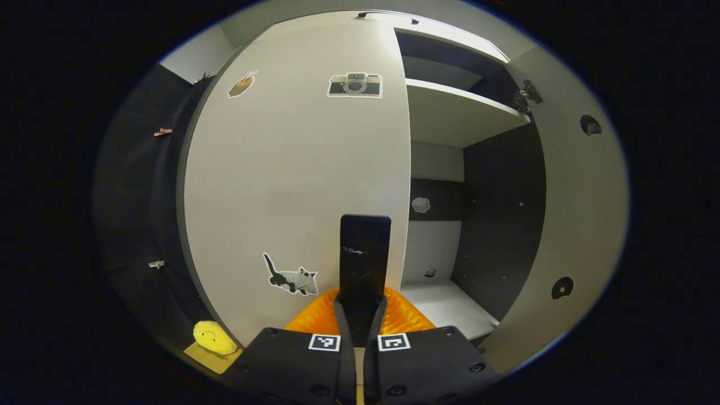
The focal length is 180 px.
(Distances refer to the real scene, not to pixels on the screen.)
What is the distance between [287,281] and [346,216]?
0.106 metres

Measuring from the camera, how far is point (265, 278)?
14.8 centimetres

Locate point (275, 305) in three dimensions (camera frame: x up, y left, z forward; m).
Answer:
(-0.124, 0.091, 0.152)

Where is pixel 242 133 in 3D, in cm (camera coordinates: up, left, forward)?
(8.1, 11.6, 13.9)

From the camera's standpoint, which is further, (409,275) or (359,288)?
(409,275)

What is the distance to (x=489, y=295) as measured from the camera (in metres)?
0.276

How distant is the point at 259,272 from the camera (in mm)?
147

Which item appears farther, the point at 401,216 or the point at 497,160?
the point at 497,160

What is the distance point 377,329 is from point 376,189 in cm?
11.2

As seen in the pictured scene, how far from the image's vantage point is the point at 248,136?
0.139 metres

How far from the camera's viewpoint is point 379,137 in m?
0.140

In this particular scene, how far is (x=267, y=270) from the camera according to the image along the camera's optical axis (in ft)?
0.482

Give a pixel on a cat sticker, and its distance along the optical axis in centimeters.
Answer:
[291,277], 14.8 centimeters

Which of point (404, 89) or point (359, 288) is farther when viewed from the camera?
point (404, 89)

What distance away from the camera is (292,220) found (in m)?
0.144

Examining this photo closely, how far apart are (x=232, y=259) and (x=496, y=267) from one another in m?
0.452

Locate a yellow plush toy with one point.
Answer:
(213, 337)

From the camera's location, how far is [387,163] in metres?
0.141

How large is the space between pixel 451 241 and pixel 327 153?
1.524ft
